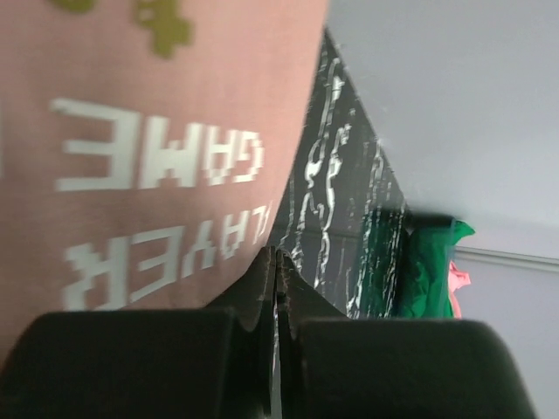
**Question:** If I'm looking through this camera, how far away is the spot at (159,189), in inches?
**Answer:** 3.5 in

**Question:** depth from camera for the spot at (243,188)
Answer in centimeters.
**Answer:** 12.1 cm

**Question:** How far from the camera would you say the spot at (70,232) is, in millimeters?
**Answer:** 72 mm

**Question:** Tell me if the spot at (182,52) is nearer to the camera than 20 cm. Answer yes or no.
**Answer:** yes

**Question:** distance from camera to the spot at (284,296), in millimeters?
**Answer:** 91 mm

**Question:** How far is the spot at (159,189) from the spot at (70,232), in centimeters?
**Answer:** 2.4 cm

